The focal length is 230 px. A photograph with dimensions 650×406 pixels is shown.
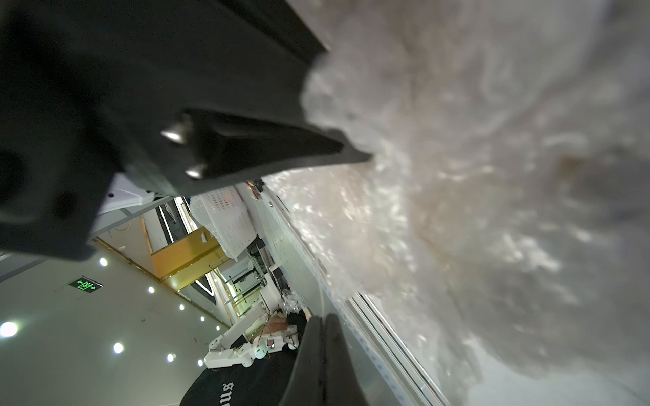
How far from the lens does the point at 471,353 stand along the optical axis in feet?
0.39

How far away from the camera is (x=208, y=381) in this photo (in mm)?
749

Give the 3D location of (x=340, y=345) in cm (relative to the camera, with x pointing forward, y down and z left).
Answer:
(7.6, 4.5, -0.6)

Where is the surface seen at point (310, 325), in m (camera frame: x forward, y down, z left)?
(0.086, 0.044, 0.004)

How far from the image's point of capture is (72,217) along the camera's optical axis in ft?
0.20

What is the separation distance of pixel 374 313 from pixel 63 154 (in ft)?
0.76

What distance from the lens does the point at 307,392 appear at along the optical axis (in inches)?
2.36

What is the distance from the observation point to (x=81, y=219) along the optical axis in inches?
2.46

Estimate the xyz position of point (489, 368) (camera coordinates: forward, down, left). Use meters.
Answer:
(0.116, 0.079, -0.086)

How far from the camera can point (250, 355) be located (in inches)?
29.05

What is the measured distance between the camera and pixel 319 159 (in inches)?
3.32

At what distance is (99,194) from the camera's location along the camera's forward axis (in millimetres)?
67

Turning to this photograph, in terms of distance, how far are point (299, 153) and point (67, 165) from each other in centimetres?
6.1

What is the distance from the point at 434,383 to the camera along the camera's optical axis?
0.17 m
